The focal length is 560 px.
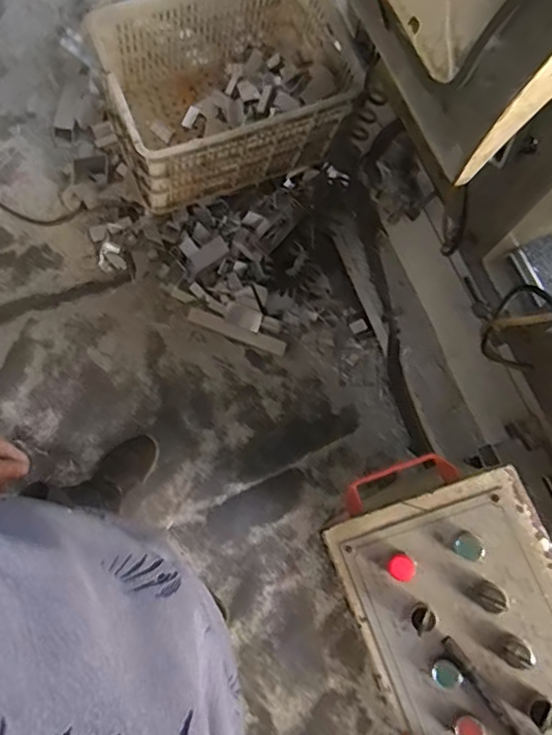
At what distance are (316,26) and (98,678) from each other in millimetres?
1264

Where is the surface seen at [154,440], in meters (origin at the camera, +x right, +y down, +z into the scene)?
(-0.298, 0.176, 1.366)

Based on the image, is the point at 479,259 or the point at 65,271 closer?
the point at 479,259

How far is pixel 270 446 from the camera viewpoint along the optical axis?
138.2cm

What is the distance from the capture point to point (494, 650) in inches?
24.41

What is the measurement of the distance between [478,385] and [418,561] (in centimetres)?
70.0

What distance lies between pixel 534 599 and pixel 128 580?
1.480 feet

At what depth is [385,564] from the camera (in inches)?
25.92

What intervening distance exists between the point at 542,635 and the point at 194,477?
2.895 feet

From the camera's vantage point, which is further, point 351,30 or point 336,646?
point 336,646

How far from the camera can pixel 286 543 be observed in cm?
134.3

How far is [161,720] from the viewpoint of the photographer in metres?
0.295

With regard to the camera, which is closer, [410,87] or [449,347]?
[410,87]

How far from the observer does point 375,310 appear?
135.2cm

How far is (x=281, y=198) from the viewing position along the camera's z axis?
1.359 metres

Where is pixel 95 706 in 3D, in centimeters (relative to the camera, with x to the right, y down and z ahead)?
(-8.2, 15.2, 25.7)

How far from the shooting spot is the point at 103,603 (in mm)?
322

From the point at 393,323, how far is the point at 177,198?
1.843ft

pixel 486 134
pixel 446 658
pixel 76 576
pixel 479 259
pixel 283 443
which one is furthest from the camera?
pixel 283 443

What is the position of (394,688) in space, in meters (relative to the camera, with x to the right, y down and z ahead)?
(0.125, 0.345, 0.638)

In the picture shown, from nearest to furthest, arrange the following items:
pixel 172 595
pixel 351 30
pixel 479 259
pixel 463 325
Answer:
pixel 172 595
pixel 479 259
pixel 351 30
pixel 463 325

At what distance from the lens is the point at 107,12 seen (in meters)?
1.033

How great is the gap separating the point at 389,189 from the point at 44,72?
3.586 feet
